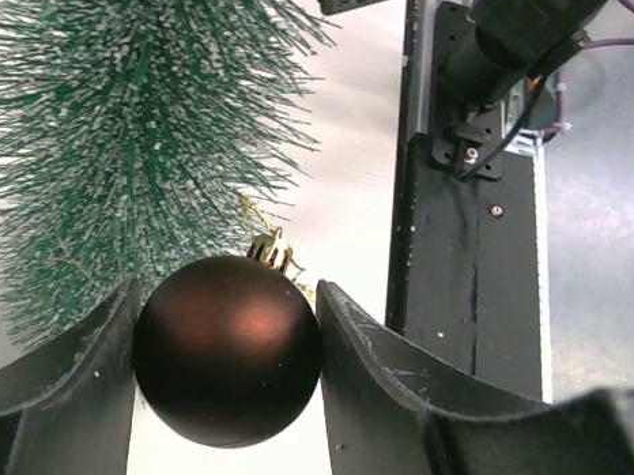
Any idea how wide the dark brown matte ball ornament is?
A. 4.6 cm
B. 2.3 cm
A. 4.6 cm
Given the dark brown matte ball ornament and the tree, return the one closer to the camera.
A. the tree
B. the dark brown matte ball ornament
B. the dark brown matte ball ornament
